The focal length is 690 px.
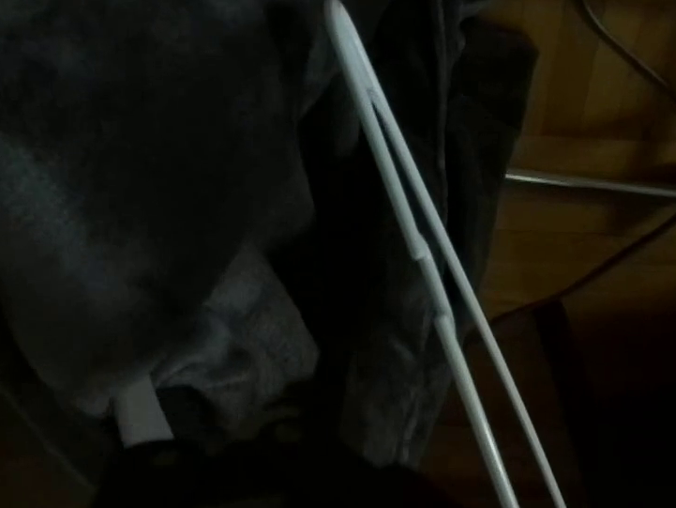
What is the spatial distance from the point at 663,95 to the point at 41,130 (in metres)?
0.872

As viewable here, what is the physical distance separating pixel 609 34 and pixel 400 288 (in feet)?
1.997

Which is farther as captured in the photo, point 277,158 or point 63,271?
point 277,158

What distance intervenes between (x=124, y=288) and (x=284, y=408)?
143 millimetres

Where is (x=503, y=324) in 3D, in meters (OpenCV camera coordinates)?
(0.266, 0.112, 1.074)

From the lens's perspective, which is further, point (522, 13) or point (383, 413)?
point (522, 13)

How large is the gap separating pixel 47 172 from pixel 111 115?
2.5 centimetres

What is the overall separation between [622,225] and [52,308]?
2.994 ft

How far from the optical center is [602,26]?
0.846 meters

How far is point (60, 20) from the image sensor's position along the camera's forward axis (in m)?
0.205

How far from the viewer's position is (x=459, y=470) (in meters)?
1.277

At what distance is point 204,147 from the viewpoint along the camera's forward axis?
23.3cm

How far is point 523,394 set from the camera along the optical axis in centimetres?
114.9

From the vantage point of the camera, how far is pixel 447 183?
2.063 feet

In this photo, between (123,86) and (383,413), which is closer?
(123,86)

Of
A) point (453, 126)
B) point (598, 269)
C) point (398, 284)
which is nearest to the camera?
point (398, 284)

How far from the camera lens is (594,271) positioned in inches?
39.86

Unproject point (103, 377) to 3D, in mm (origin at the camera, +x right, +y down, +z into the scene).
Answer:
(-72, 39, 220)

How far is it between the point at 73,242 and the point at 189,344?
66 millimetres

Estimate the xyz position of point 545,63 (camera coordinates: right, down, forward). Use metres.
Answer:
(0.268, -0.246, 0.876)

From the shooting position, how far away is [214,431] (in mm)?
295

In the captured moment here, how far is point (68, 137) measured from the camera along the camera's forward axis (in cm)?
20.4

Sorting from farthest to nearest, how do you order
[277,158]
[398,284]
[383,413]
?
[398,284] → [383,413] → [277,158]
